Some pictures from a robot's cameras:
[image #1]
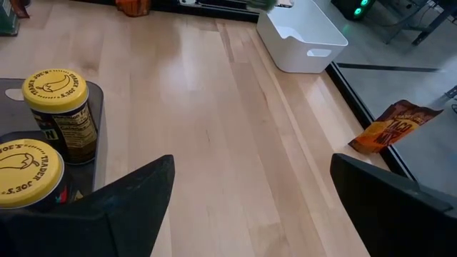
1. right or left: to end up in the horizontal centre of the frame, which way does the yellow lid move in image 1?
Right
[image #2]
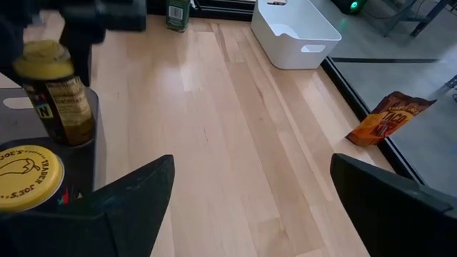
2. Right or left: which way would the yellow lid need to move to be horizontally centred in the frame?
Right
